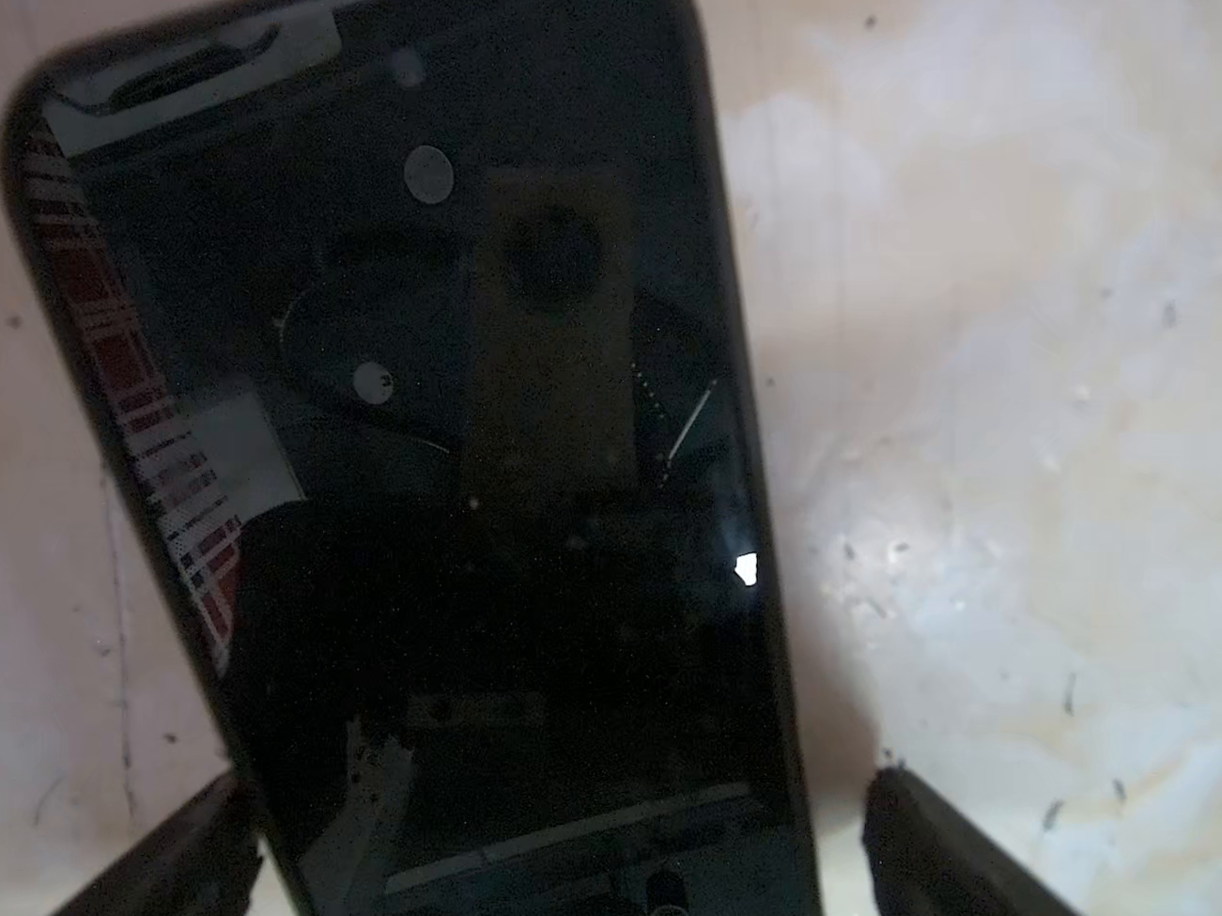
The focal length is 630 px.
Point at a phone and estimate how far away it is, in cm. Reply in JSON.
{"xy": [364, 197], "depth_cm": 7.6}
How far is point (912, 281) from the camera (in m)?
0.08
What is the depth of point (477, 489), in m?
0.08
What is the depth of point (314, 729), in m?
0.09
